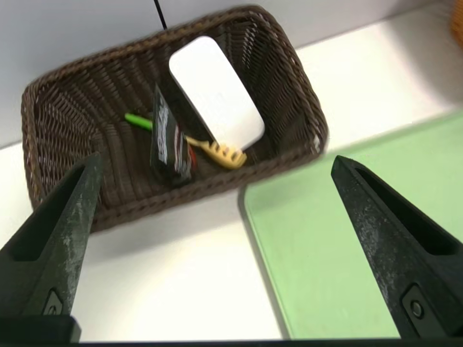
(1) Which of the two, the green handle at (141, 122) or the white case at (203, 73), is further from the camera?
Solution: green handle
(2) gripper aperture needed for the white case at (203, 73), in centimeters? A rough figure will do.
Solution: 6
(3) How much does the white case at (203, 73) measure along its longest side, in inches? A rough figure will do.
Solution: 5
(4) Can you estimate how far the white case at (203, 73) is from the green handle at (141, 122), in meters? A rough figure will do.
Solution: 0.11
